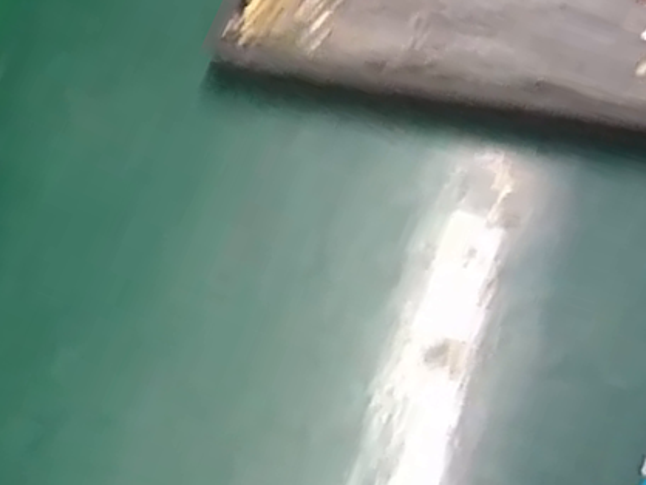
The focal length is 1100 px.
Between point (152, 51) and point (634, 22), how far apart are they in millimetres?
200

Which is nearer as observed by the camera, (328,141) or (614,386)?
(614,386)

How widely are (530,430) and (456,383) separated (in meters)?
0.03

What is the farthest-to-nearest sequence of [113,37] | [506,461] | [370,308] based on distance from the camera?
[113,37] → [370,308] → [506,461]

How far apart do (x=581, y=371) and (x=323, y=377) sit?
0.10 meters

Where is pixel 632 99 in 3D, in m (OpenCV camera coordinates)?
(0.120, -0.055, 0.416)

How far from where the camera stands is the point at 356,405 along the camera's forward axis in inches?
16.35

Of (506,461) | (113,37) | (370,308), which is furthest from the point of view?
(113,37)

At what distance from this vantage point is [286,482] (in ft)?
1.34

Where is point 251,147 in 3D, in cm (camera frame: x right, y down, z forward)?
(-2.9, -3.9, 45.0)

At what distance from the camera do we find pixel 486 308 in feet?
1.35

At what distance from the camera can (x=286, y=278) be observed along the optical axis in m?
0.43

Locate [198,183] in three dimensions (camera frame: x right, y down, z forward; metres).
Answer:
(-0.049, -0.024, 0.444)

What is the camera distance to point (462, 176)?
0.43 metres

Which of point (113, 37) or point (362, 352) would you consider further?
point (113, 37)

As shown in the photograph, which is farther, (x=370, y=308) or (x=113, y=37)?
(x=113, y=37)

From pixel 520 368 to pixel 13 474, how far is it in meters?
0.19

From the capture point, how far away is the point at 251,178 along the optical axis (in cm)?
44.6

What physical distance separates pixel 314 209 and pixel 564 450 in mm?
134

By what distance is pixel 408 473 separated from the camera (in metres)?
0.40

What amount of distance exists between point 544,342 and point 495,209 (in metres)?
0.06

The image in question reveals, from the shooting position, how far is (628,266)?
16.13 inches

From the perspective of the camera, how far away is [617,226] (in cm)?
41.6
